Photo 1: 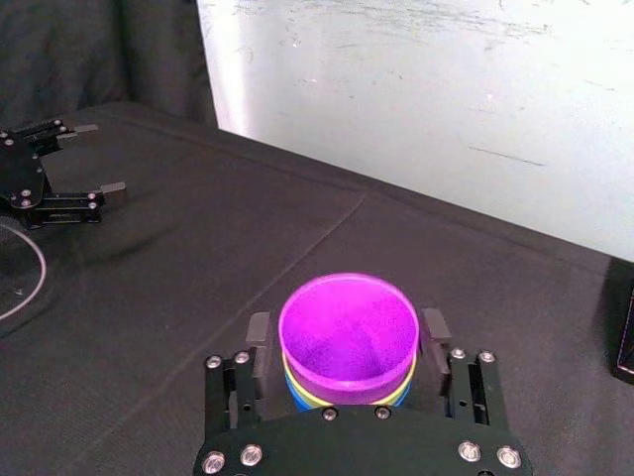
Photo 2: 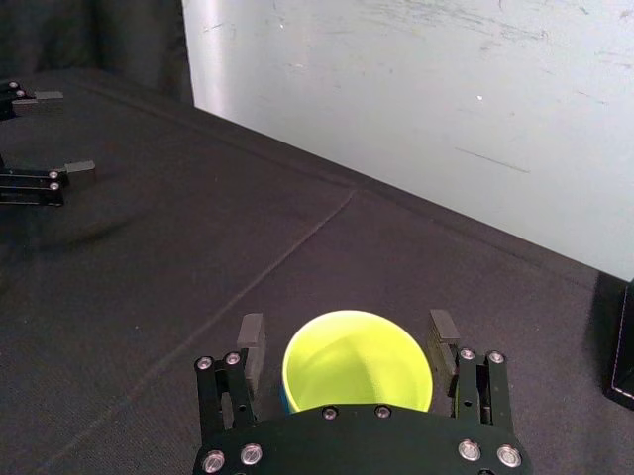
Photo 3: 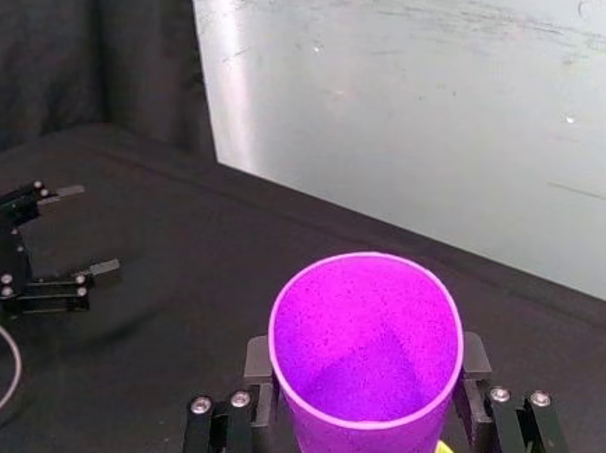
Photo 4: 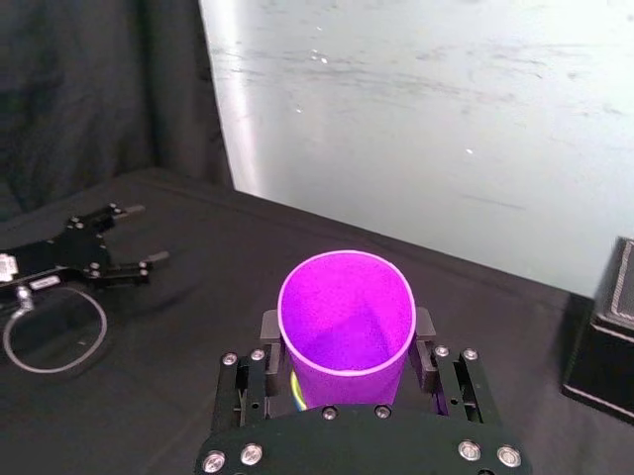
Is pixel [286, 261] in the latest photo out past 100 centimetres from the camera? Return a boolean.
False
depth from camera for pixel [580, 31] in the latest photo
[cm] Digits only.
52.3
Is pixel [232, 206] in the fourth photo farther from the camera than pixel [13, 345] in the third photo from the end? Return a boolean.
True
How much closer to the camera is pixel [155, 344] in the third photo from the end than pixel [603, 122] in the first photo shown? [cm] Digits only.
26.0
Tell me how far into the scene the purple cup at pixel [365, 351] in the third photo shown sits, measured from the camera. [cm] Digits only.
20.6
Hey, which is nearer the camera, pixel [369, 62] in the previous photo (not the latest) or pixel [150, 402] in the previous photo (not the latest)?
pixel [150, 402] in the previous photo (not the latest)
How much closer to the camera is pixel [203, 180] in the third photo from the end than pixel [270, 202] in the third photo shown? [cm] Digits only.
17.6
